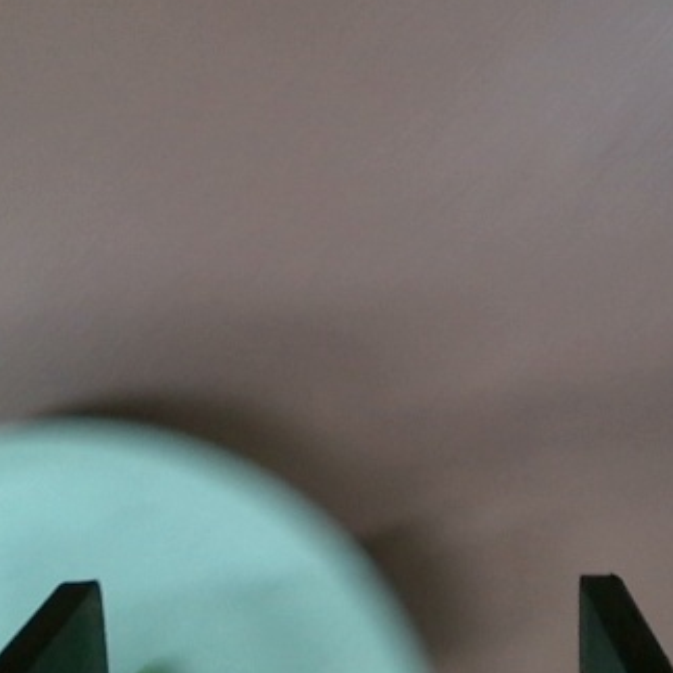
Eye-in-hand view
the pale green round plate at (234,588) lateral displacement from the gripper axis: left: 3.4 cm
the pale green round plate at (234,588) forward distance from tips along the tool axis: 5.5 cm
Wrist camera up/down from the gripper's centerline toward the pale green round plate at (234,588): down
